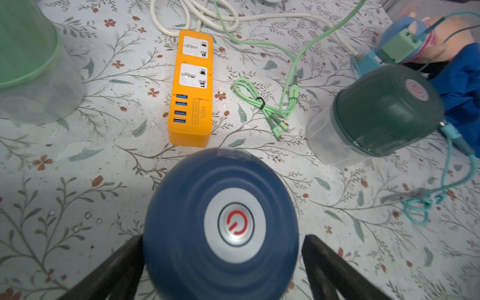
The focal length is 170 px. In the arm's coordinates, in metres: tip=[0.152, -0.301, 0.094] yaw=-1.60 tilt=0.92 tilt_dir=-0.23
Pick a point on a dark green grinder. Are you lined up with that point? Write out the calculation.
Dark green grinder: at (384, 114)
Going straight down, the gripper lands at: (228, 243)
Gap right in the picture ≈ 0.158 m
Gap up in the picture ≈ 0.104 m
Picture right, in the arm's axes = (cos(yaw), sin(yaw)) = (cos(-1.60), sin(-1.60)) = (-0.029, -1.000)
Picture up, in the arm's axes = (-sin(yaw), cos(yaw)) = (1.000, -0.029)
Move = gap right × picture right + gap up × picture up = 0.158 × (-0.029, -1.000) + 0.104 × (1.000, -0.029) = (0.099, -0.161) m
Target = tip + move = (0.152, -0.301) + (0.099, -0.161) = (0.251, -0.462) m
Length of the move = √(0.099² + (-0.161)²) = 0.189 m
Lined up (within 0.02 m)? 0.189 ≥ 0.02, so no
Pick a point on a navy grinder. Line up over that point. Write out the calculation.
Navy grinder: at (220, 220)
Going straight down, the gripper lands at: (228, 243)
Gap right in the picture ≈ -0.009 m
Gap up in the picture ≈ 0.011 m
Picture right, in the arm's axes = (cos(yaw), sin(yaw)) = (cos(-1.60), sin(-1.60)) = (-0.029, -1.000)
Picture up, in the arm's axes = (-sin(yaw), cos(yaw)) = (1.000, -0.029)
Move = gap right × picture right + gap up × picture up = -0.009 × (-0.029, -1.000) + 0.011 × (1.000, -0.029) = (0.011, 0.009) m
Target = tip + move = (0.152, -0.301) + (0.011, 0.009) = (0.163, -0.292) m
Length of the move = √(0.011² + 0.009²) = 0.014 m
Lined up before the move (within 0.02 m)? 0.014 < 0.02, so yes
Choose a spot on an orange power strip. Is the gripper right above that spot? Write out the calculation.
Orange power strip: at (192, 85)
Going straight down, the gripper lands at: (228, 243)
Gap right in the picture ≈ -0.030 m
Gap up in the picture ≈ 0.155 m
Picture right, in the arm's axes = (cos(yaw), sin(yaw)) = (cos(-1.60), sin(-1.60)) = (-0.029, -1.000)
Picture up, in the arm's axes = (-sin(yaw), cos(yaw)) = (1.000, -0.029)
Move = gap right × picture right + gap up × picture up = -0.030 × (-0.029, -1.000) + 0.155 × (1.000, -0.029) = (0.156, 0.026) m
Target = tip + move = (0.152, -0.301) + (0.156, 0.026) = (0.308, -0.275) m
Length of the move = √(0.156² + 0.026²) = 0.158 m
Lined up (within 0.02 m)? 0.158 ≥ 0.02, so no
